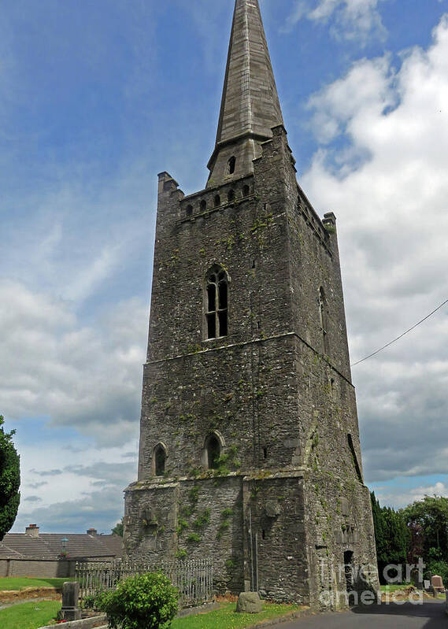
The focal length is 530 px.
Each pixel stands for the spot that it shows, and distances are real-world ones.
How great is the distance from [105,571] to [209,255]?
42.4 ft

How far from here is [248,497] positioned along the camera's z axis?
1777 cm

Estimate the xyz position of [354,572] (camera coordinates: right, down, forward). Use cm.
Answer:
(494, 977, 1989)

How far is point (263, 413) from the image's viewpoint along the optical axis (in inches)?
745

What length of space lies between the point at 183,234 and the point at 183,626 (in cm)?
1625

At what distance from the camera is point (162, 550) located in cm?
1883

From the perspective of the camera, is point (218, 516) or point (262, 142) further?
point (262, 142)

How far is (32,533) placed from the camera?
42250mm

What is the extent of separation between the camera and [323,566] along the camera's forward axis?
55.8ft

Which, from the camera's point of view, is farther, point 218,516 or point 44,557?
point 44,557

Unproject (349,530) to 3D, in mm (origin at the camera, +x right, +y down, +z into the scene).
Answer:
(4830, 8355, 20297)

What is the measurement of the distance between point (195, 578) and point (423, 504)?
157ft

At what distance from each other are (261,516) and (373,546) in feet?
28.1

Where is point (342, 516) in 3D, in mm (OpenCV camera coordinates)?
(4492, 7645, 19875)

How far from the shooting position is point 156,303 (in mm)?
23594

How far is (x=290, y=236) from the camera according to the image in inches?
843

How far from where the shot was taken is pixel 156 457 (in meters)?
20.9

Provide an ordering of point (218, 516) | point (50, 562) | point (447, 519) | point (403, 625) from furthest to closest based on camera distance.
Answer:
point (447, 519), point (50, 562), point (218, 516), point (403, 625)

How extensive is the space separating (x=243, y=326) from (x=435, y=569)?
3221 centimetres

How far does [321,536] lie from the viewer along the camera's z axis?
687 inches

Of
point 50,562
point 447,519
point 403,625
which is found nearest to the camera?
point 403,625

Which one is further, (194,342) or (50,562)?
(50,562)

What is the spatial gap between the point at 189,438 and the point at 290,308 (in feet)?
20.7
